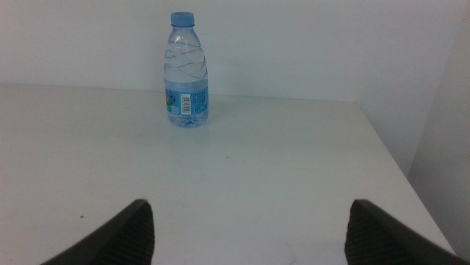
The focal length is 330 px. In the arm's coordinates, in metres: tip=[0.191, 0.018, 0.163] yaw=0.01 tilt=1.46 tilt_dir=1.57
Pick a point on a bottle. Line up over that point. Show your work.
Bottle: pixel (185, 67)
Spot straight below the gripper: below the image
Offset right in the image ~ -0.076 m
Offset up in the image ~ 0.379 m
Image right, in the arm's axes = (cos(yaw), sin(yaw)) = (cos(0.01), sin(0.01)) = (1.000, 0.010)
Image up, in the arm's axes = (-sin(yaw), cos(yaw)) = (-0.010, 1.000)
Move = offset right * image right + offset up * image up = -0.076 * (1.000, 0.010) + 0.379 * (-0.010, 1.000) = (-0.080, 0.378) m
Target = tip + move = (0.191, 0.018) + (-0.080, 0.378) = (0.111, 0.396) m
Length of the move = sqrt((-0.080)**2 + 0.378**2) = 0.386 m
Lined up before the move (within 0.02 m)? 0.386 >= 0.02, so no
